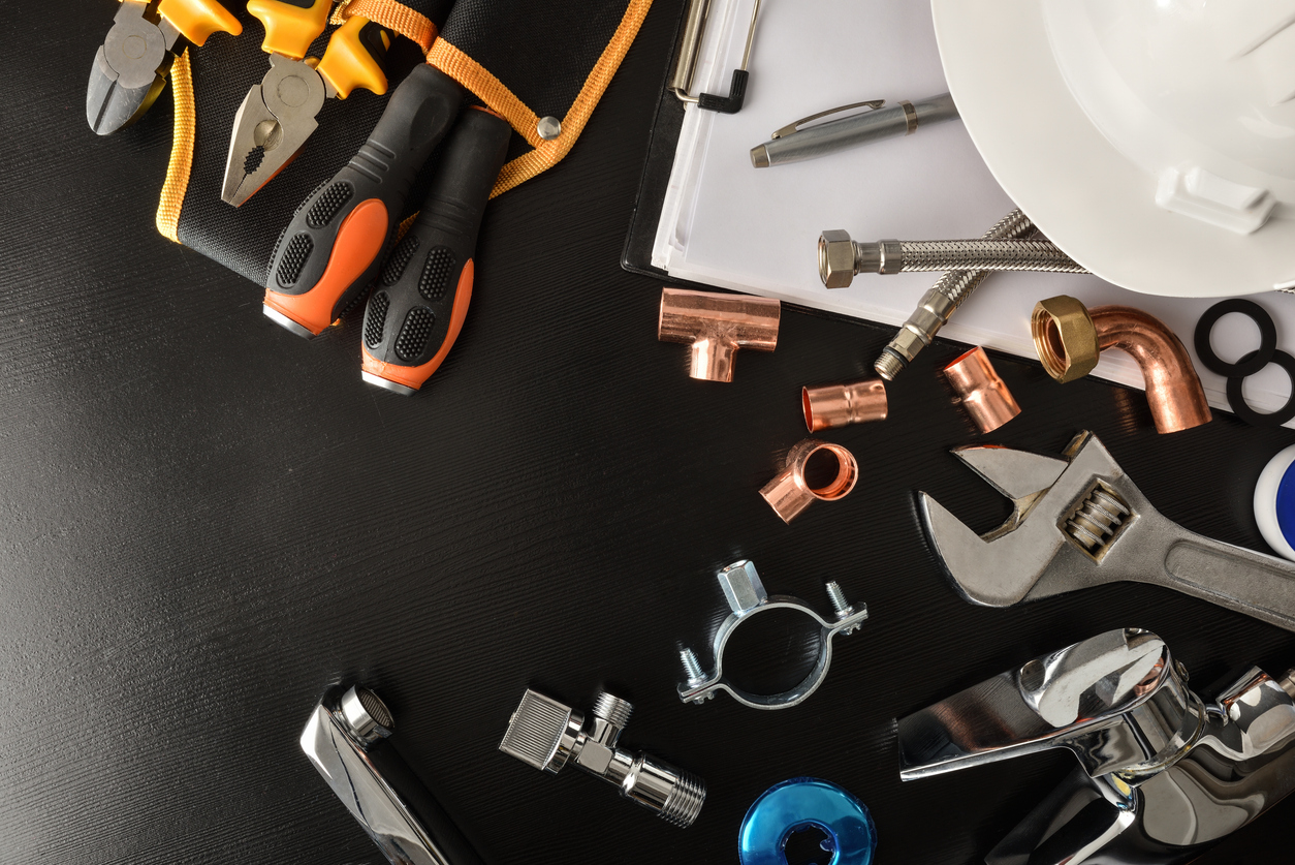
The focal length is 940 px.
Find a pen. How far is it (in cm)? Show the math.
Pixel: (850, 130)
Edges: (751, 156), (951, 104)
Size in the image = √((951 − 751)² + (156 − 104)²) = 207 px
True size ≈ 8.3 cm
Distance from the camera = focal length × true size ÷ size in the image = 940 × 8.3 ÷ 207 = 37.7 cm
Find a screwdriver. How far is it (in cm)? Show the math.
Pixel: (434, 263)
Edges: (387, 390), (491, 112)
Size in the image = √((491 − 387)² + (390 − 112)²) = 297 px
True size ≈ 11.8 cm
Distance from the camera = focal length × true size ÷ size in the image = 940 × 11.8 ÷ 297 = 37.3 cm
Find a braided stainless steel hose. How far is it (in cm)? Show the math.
Pixel: (933, 257)
Edges: (819, 257), (1085, 270)
Size in the image = √((1085 − 819)² + (270 − 257)²) = 266 px
True size ≈ 10.1 cm
Distance from the camera = focal length × true size ÷ size in the image = 940 × 10.1 ÷ 266 = 35.7 cm
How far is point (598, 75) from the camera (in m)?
0.39
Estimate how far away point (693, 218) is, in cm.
38.5
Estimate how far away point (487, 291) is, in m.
0.39
